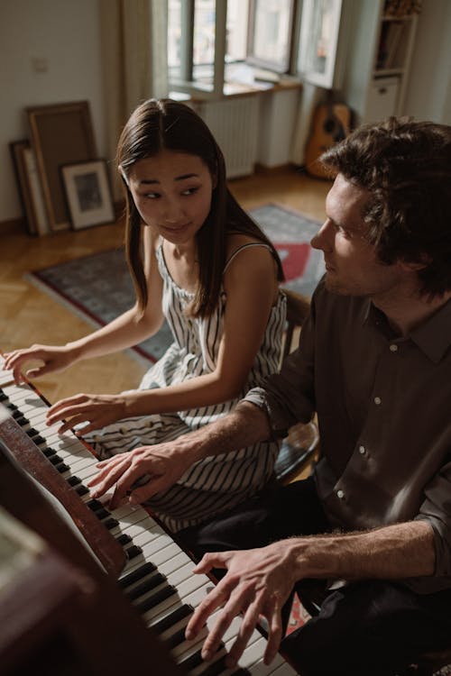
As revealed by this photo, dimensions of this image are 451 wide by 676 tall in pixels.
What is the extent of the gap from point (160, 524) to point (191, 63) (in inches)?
181

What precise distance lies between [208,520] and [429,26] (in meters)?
5.28

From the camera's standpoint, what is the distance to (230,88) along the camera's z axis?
5363mm

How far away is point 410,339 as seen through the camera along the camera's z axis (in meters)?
1.19

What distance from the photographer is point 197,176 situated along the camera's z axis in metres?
1.46

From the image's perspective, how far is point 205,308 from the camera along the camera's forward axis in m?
1.57

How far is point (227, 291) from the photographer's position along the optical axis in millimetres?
1557

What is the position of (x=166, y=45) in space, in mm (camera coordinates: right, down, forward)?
(-426, -2111, 4535)

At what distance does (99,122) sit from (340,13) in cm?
213

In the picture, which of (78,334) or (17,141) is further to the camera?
(17,141)

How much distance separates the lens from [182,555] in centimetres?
106

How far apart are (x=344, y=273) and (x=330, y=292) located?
0.54 ft

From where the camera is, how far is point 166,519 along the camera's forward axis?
1556 millimetres

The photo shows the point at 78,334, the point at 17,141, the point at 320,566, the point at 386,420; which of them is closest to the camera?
the point at 320,566

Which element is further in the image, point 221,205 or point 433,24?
point 433,24

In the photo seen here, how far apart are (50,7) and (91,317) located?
2.19 m

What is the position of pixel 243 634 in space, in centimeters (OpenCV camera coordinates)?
(3, 42, 89)

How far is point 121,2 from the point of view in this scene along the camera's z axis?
4.26 m

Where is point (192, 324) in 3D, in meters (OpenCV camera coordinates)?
(-0.09, -0.04, 1.69)

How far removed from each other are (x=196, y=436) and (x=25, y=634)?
999 millimetres

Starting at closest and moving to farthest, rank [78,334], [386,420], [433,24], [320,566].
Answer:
[320,566], [386,420], [78,334], [433,24]

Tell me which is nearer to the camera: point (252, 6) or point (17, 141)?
point (17, 141)

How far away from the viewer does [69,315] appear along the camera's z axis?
138 inches
